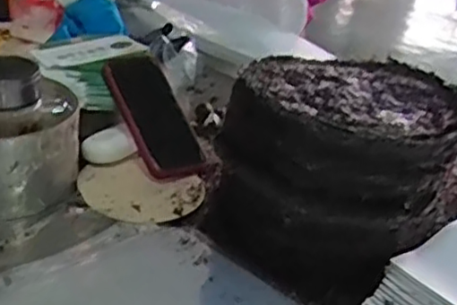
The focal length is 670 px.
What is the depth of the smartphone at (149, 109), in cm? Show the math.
Opposite edges: (125, 55), (183, 177)
Real size parallel to the image plane ≈ 16.1 cm
Apparent size = √((183 - 125)² + (177 - 55)²) = 135 px
Distance = focal length · real size / apparent size = 670 · 16.1 / 135 = 79.9 cm
